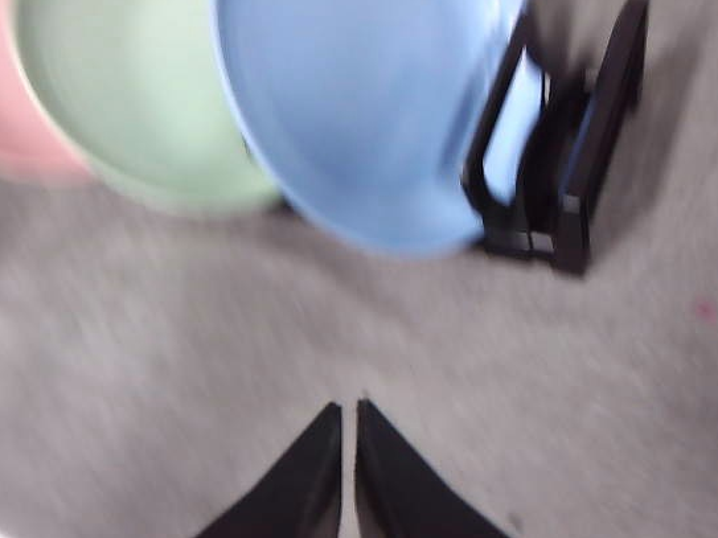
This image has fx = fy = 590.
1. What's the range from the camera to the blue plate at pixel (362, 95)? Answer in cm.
30.9
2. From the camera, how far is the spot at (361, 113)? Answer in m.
0.308
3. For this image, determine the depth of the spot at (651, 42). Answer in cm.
34.7
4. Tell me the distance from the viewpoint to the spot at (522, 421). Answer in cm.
29.1
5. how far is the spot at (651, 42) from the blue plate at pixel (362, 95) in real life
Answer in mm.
173
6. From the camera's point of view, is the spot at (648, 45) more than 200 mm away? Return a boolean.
true
